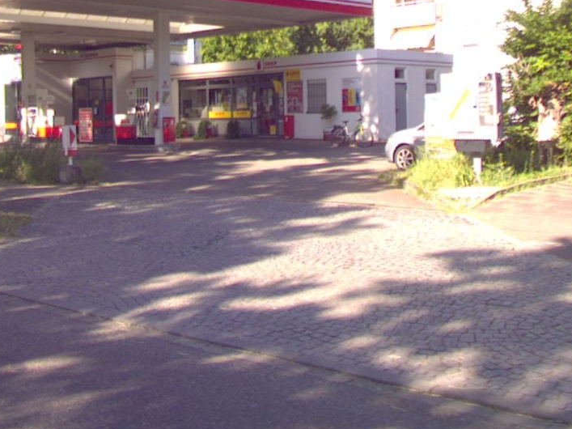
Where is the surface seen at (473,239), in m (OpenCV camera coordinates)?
(2.08, 0.25, 9.38)

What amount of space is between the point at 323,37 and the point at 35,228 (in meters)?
49.9

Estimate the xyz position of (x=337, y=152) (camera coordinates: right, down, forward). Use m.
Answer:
(1.55, -1.84, 24.86)

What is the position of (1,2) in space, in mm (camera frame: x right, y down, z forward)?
(-8910, -6376, 24041)

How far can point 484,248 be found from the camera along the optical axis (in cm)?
894

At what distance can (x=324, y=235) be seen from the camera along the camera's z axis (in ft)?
32.8

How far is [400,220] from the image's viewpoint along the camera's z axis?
1085 cm

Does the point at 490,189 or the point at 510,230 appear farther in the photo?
the point at 490,189

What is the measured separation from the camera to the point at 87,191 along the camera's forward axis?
1556cm

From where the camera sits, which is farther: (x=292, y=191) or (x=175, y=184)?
(x=175, y=184)

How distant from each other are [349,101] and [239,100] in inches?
397

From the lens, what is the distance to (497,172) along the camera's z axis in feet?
43.6

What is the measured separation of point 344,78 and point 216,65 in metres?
6.85

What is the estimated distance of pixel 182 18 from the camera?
96.1ft

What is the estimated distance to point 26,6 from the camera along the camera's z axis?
24.9 metres

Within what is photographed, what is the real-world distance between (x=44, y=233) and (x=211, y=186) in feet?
18.8

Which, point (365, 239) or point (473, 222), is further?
point (473, 222)

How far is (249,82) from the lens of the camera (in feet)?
108

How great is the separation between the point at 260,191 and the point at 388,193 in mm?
2410

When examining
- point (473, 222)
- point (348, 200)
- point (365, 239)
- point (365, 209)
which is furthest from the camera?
point (348, 200)

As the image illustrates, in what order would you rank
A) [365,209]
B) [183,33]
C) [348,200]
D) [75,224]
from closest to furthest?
1. [75,224]
2. [365,209]
3. [348,200]
4. [183,33]

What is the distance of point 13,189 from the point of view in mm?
16372

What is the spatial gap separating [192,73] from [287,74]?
5.63 meters
